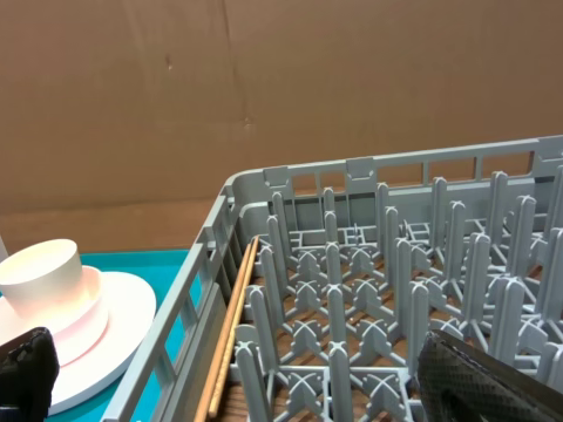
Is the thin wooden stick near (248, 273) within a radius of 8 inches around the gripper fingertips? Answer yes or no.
no
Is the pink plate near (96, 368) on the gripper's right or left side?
left
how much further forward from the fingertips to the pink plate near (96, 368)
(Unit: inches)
6.8 inches
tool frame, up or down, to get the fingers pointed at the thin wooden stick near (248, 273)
down
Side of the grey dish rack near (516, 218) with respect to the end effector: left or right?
right
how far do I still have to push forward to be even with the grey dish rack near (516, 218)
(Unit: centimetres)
22.0 centimetres
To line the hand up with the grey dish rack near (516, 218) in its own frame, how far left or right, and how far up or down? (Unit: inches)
9.4 inches right / 2.7 inches down
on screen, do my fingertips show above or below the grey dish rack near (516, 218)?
below
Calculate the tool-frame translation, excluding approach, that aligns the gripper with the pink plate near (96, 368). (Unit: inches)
4.9 inches left / 7.7 inches down
